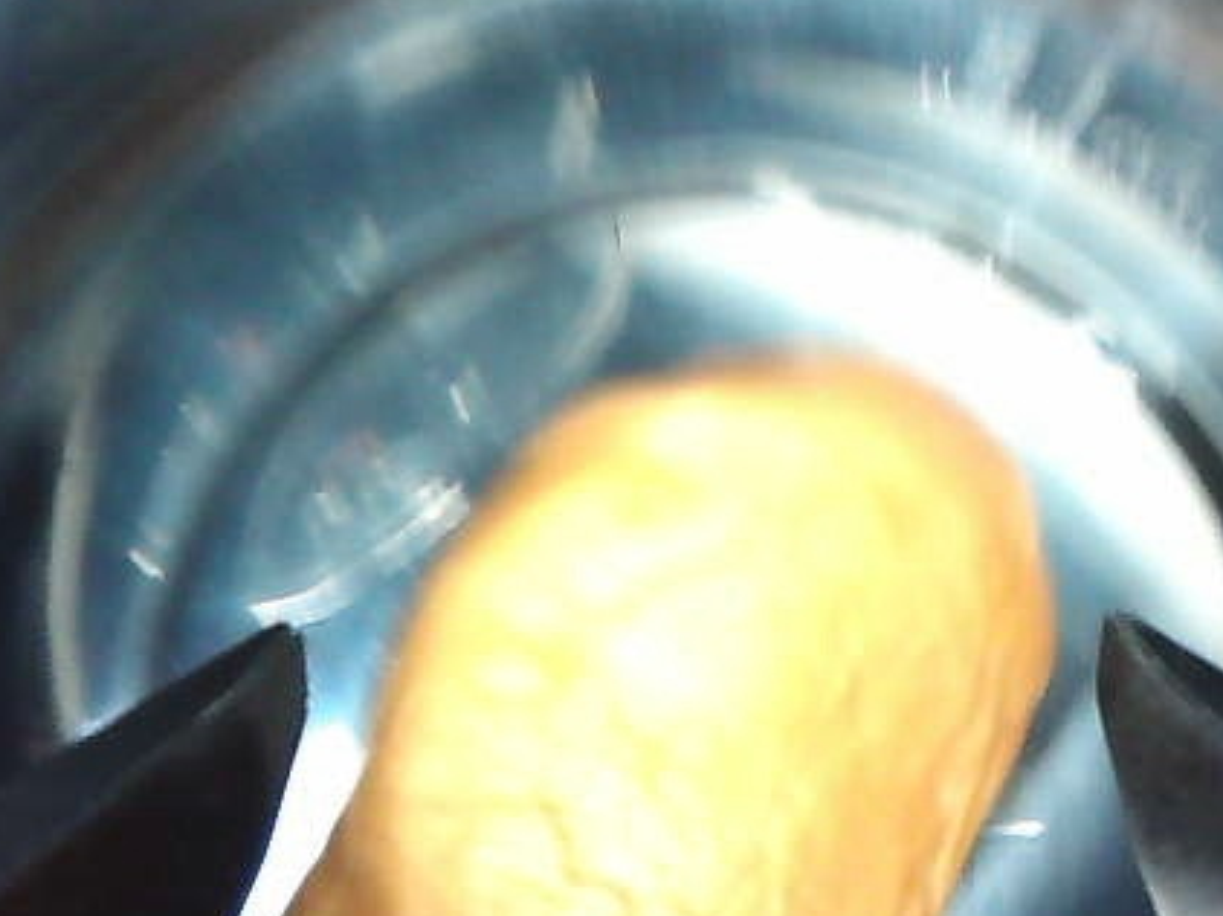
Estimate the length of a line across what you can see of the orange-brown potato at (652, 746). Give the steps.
Actual size: about 4.2 cm
Opposite edges: (404, 638), (957, 879)
Size in the image = sqrt((957 - 404)^2 + (879 - 638)^2) = 603 px
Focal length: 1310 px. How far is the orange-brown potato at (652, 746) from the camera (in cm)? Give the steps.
Distance = focal length * actual size / size in the image = 1310 * 4.2 / 603 = 9.1 cm
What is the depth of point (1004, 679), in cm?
9.4
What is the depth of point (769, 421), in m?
0.094
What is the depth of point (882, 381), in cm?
10.0
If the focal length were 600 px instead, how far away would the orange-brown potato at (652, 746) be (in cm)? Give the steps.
Distance = focal length * actual size / size in the image = 600 * 4.2 / 603 = 4.2 cm
